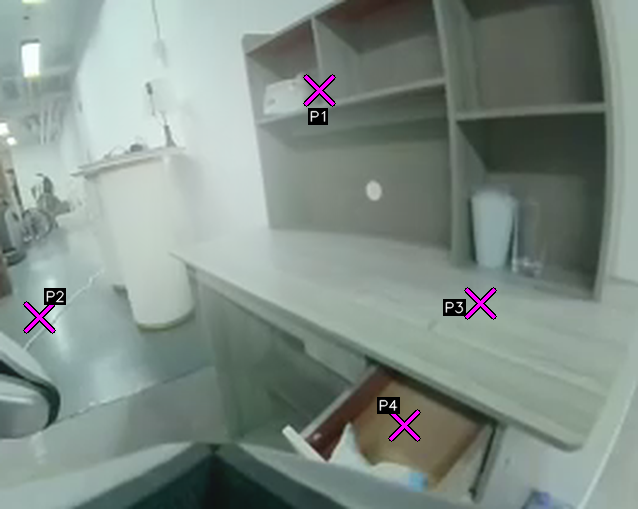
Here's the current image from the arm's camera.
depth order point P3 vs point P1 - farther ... point P1
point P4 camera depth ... 0.509 m
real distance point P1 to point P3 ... 0.725 m
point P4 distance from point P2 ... 1.993 m
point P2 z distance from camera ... 1.617 m
